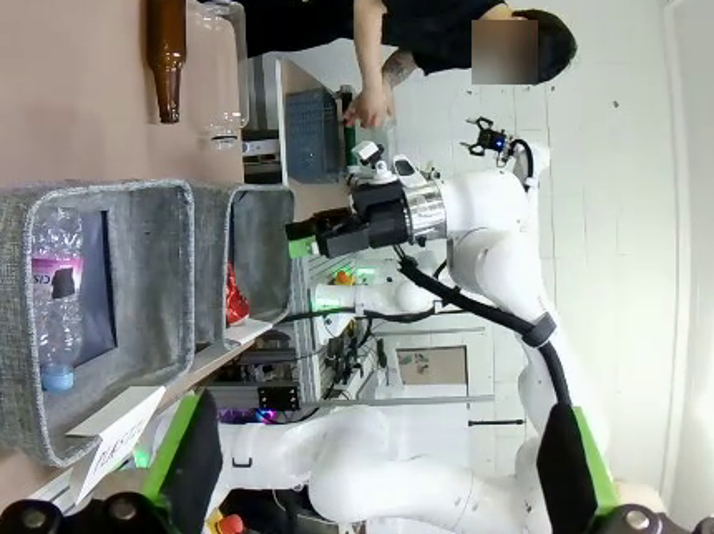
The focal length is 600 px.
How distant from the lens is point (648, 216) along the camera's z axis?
3.783 metres

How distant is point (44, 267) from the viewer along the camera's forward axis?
50.6 centimetres

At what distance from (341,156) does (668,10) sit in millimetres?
2883

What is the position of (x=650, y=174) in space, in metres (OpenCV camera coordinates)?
(1.992, -0.624, 3.735)

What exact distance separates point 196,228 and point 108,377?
22.8cm

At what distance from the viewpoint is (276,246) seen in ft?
3.426

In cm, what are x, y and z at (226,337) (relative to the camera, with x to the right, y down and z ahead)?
(-18.8, 10.2, 85.4)

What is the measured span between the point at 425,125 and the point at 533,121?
0.739 m

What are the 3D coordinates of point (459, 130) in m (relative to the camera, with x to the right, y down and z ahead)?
(0.697, -0.931, 3.990)

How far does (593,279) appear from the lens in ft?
12.969

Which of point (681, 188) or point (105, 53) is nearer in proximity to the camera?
point (105, 53)

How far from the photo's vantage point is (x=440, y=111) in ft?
13.109

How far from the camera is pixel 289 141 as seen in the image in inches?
77.70

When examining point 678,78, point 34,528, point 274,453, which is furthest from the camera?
point 678,78

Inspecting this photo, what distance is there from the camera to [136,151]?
0.724 metres

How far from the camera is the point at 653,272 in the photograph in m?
3.833

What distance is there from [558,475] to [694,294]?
4.117m

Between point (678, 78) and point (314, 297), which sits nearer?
point (314, 297)

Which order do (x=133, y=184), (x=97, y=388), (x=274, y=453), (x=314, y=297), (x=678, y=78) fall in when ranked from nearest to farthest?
(x=133, y=184), (x=97, y=388), (x=274, y=453), (x=314, y=297), (x=678, y=78)

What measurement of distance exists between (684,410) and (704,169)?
1686 millimetres

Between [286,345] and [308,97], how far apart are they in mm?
943

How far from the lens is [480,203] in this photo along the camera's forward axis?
73.6cm
